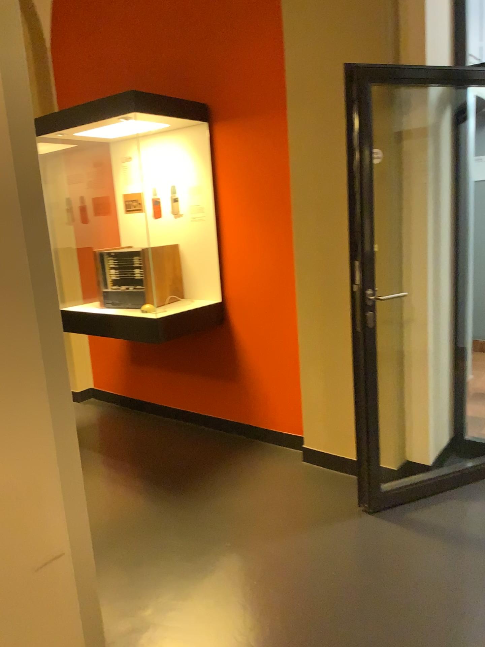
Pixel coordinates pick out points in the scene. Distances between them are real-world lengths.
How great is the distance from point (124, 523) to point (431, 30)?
272cm

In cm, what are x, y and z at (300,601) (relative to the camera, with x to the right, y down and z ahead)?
(22, 107, 202)

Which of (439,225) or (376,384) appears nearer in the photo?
(376,384)

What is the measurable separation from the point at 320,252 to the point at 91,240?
2.09 m

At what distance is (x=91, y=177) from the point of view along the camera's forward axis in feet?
13.3

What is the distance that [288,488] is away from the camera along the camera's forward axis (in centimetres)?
284

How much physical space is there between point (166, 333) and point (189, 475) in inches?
32.2

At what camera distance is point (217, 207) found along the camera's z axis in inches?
131

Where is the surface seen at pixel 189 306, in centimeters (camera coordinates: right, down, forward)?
(-31, -6, 321)

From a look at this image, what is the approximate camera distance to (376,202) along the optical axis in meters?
2.56

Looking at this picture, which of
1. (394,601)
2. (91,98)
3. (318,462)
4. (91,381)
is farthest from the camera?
(91,381)

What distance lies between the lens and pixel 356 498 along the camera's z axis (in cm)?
263

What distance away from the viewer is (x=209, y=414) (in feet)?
12.2

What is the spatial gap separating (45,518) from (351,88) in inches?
79.5

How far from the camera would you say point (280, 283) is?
3.15 m

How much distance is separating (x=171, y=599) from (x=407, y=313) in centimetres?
169

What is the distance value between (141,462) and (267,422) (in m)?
0.82

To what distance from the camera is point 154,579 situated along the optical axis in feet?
7.14

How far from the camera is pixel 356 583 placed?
2086mm

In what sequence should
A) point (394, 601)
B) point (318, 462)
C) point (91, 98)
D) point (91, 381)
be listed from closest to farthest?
point (394, 601)
point (318, 462)
point (91, 98)
point (91, 381)

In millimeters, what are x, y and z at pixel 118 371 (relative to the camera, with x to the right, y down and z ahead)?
(-975, 438, 4262)

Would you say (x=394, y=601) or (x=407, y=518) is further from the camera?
(x=407, y=518)

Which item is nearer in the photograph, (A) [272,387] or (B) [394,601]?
(B) [394,601]
